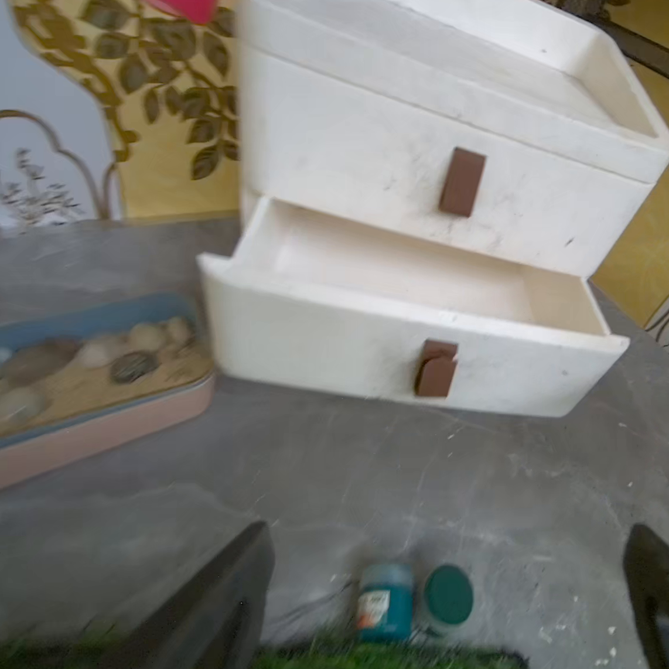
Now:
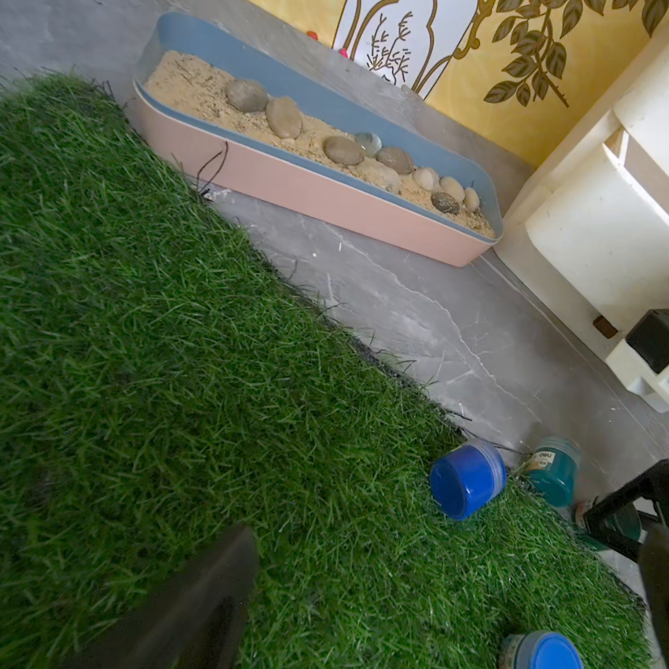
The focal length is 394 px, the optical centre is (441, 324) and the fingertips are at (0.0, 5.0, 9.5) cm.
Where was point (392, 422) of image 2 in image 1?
out of view
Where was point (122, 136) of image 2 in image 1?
out of view
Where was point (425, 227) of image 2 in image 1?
[98, 425]
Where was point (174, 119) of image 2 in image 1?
out of view
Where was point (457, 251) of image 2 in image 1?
[177, 409]
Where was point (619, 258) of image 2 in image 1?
[314, 350]
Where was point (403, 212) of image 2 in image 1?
[45, 437]
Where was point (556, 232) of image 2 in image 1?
[235, 356]
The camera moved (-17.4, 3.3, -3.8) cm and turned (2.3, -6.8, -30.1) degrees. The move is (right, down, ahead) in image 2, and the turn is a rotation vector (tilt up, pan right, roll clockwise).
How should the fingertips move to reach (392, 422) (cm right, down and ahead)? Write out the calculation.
In image 1: out of view, so can't triangulate
Depth by eye ≈ 23.6 cm
Right of the camera ≈ -2.9 cm
Down from the camera ≈ 5.5 cm
From the fingertips = (right, down, depth) − fingertips = (-2.9, 5.5, 23.6) − (0.0, 5.0, 9.5) = (-2.9, 0.5, 14.1) cm
Between the fingers? no
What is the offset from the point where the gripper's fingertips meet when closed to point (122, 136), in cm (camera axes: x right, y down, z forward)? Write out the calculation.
In image 1: out of view, so can't triangulate
Depth by eye ≈ 22.4 cm
Right of the camera ≈ -18.3 cm
Down from the camera ≈ -10.0 cm
From the fingertips = (right, down, depth) − fingertips = (-18.3, -10.0, 22.4) − (0.0, 5.0, 9.5) = (-18.3, -15.0, 12.9) cm
Between the fingers? no
